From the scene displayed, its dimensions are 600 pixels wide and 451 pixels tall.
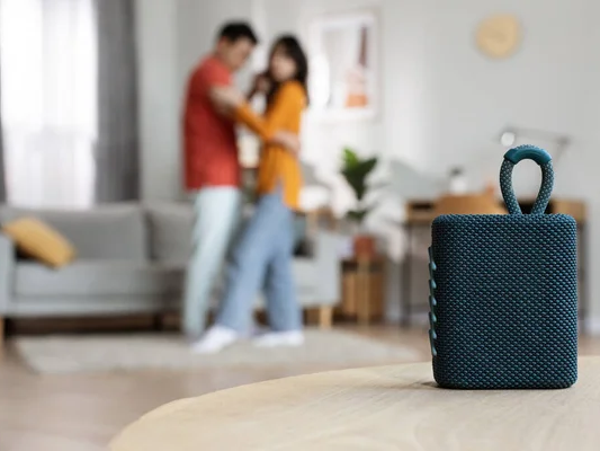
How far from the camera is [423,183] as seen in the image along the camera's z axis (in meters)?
6.77

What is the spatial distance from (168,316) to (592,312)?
274 cm

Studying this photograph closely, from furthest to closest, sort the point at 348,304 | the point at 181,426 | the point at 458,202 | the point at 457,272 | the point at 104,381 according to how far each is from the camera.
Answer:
the point at 348,304 → the point at 458,202 → the point at 104,381 → the point at 457,272 → the point at 181,426

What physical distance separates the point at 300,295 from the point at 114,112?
6.97 feet

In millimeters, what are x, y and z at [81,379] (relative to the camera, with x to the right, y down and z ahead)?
(-779, 548, 3765)

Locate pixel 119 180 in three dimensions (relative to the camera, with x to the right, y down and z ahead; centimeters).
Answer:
(-124, -31, 725)

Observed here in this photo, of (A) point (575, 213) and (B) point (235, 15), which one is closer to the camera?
(A) point (575, 213)

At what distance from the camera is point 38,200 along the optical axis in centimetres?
692

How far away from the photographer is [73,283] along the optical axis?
5.61 meters

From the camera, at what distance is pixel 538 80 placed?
20.8ft

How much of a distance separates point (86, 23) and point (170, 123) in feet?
3.15

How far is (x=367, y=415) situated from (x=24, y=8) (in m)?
6.46

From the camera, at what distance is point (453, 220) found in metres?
0.78

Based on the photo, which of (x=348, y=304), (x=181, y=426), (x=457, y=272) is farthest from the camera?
(x=348, y=304)

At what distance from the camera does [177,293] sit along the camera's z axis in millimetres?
5792

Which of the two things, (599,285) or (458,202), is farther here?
(599,285)

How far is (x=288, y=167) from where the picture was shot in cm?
476

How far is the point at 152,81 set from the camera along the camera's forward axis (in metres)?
7.58

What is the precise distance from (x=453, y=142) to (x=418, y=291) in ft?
3.30

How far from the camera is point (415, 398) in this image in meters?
0.73

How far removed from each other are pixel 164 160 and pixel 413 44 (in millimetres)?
2011

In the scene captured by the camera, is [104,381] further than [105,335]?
No

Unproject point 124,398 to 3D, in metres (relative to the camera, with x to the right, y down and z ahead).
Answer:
(-0.54, 0.53, 3.24)
